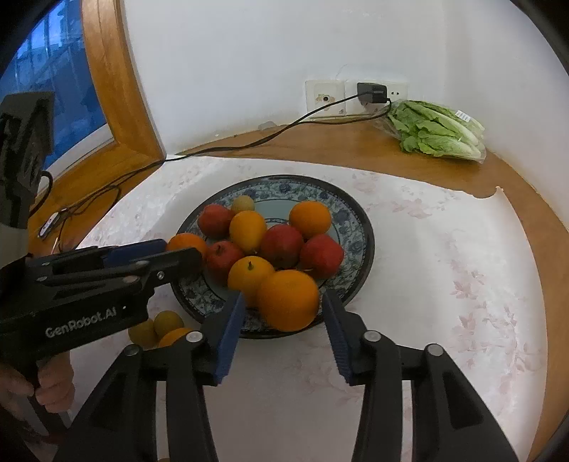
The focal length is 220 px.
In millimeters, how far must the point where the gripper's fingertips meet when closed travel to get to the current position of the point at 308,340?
35

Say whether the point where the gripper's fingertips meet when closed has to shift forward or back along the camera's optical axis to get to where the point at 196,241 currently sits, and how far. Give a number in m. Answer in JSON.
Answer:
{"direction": "forward", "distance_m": 0.027}

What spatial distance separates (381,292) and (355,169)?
0.18 metres

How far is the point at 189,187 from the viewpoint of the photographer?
0.951 ft

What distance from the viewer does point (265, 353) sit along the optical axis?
0.433 feet

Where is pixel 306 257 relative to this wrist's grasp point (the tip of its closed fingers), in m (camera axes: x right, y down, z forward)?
(0.014, -0.024, 0.020)

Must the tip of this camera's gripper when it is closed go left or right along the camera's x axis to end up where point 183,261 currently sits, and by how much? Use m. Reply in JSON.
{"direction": "left", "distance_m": 0.067}

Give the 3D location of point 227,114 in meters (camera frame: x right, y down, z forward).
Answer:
(-0.120, -0.259, 0.394)

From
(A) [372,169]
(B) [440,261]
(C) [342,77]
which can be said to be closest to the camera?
(B) [440,261]

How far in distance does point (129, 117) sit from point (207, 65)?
19.1 centimetres

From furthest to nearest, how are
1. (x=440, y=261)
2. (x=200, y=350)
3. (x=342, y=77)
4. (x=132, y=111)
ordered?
(x=342, y=77), (x=132, y=111), (x=440, y=261), (x=200, y=350)

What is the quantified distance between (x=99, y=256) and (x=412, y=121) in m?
0.47

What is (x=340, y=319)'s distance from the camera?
0.09 metres

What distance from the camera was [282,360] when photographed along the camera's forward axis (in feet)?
0.42

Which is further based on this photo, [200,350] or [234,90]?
[234,90]

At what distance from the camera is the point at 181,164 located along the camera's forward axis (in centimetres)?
35.6

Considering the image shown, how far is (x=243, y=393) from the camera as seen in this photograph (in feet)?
0.37

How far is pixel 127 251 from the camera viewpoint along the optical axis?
13.2 centimetres

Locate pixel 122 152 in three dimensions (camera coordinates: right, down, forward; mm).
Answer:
(-359, -190, 358)

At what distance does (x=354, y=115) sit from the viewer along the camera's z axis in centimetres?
43.1

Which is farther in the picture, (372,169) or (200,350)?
(372,169)

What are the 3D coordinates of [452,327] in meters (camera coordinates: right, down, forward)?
(0.123, 0.065, 0.117)

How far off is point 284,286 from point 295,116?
43.3 cm

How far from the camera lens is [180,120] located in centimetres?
37.2

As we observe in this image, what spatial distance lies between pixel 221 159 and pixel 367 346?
35.7 centimetres

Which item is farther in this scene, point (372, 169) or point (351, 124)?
point (351, 124)

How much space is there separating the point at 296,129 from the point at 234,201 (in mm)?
273
